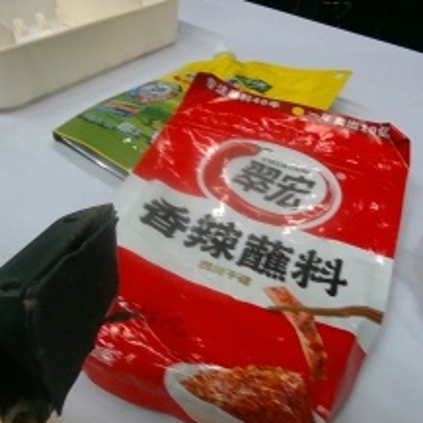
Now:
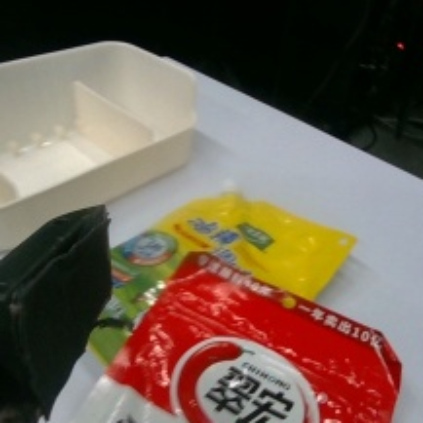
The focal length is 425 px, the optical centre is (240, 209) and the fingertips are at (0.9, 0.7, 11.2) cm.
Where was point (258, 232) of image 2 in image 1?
[255, 81]
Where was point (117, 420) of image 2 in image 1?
[152, 199]
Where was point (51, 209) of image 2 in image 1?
[51, 62]
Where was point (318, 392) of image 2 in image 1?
[336, 173]
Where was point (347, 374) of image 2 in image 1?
[361, 159]
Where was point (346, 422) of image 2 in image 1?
[364, 192]
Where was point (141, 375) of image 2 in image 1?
[167, 172]
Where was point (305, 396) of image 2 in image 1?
[324, 177]
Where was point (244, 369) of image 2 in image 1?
[264, 162]
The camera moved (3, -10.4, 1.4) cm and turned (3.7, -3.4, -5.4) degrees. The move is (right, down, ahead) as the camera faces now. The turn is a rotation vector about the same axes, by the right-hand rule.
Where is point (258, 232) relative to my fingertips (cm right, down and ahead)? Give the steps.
Same point in image 1: (255, 81)
Lens distortion: small
With the camera's turn undone = (255, 81) rotated by (-3.7, 3.4, 5.4) degrees = (290, 113)
Disparity in y = 113 - 232 = -119 px
Pixels from centre = 113 - 209 = -96 px
Depth = (focal length * move down - pixels from centre * move ahead) / disparity = (425 * (-10.4) - (-96) * 1.4) / (-119) = (-4420 - (-134.4)) / (-119) = -4285.6 / (-119) = 36.0 cm
Right of the camera = (x - centre x) * depth / focal length = (258 - 240) * 36.0 / 425 = 1.5 cm
Down from the camera = (y - centre y) * depth / focal length = (232 - 209) * 36.0 / 425 = 1.9 cm
Offset = (right, down, depth) - fingertips = (1.5, 1.9, 36.0) - (0.9, 0.7, 11.2) = (0.6, 1.2, 24.8) cm
Between the fingers? no
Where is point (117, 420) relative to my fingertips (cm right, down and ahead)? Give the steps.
Same point in image 1: (152, 199)
Lens distortion: small
With the camera's turn undone = (152, 199) rotated by (-3.7, 3.4, 5.4) degrees = (178, 219)
Disparity in y = 219 - 420 = -201 px
Pixels from centre = 219 - 209 = 10 px
Depth = (focal length * move down - pixels from centre * move ahead) / disparity = (425 * (-10.4) - 10 * 1.4) / (-201) = (-4420 - 14) / (-201) = -4434 / (-201) = 22.1 cm
Right of the camera = (x - centre x) * depth / focal length = (117 - 240) * 22.1 / 425 = -6.4 cm
Down from the camera = (y - centre y) * depth / focal length = (420 - 209) * 22.1 / 425 = 11.0 cm
Offset = (right, down, depth) - fingertips = (-6.4, 11.0, 22.1) - (0.9, 0.7, 11.2) = (-7.3, 10.3, 10.9) cm
Between the fingers? no
